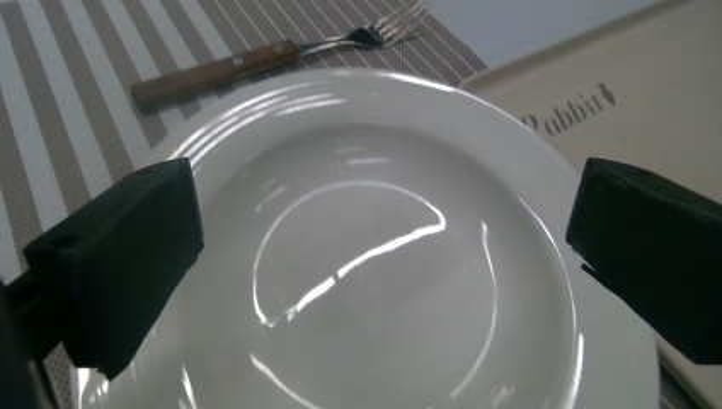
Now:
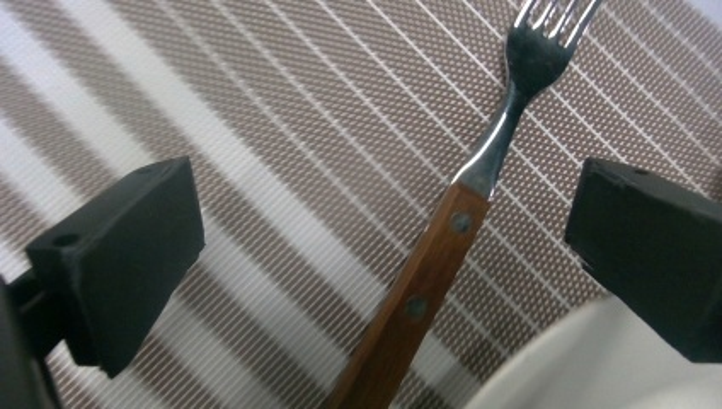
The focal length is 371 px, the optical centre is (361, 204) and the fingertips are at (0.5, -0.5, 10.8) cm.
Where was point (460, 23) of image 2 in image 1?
[337, 19]
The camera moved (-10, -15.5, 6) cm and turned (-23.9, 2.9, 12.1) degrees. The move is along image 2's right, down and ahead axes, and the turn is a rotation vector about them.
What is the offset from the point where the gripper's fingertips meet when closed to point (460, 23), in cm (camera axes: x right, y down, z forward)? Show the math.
Same point in image 1: (337, 19)
Lens distortion: small
With the camera's turn undone = (337, 19) rotated by (23.9, -2.9, -12.1) degrees = (230, -229)
Disparity in y = -229 − 23 = -252 px
Pixels from centre = -229 − 204 = -433 px
Depth = (focal length × move down − pixels from centre × move ahead) / disparity = (371 × (-15.5) − (-433) × 6) / (-252) = (-5750.5 − (-2598)) / (-252) = -3152.5 / (-252) = 12.5 cm
Right of the camera = (x − centre x) × depth / focal length = (460 − 361) × 12.5 / 371 = 3.3 cm
Down from the camera = (y − centre y) × depth / focal length = (23 − 204) × 12.5 / 371 = -6.1 cm
Offset = (right, down, depth) − fingertips = (3.3, -6.1, 12.5) − (0.5, -0.5, 10.8) = (2.8, -5.6, 1.7) cm
Would closing now pinch that exact spot? no
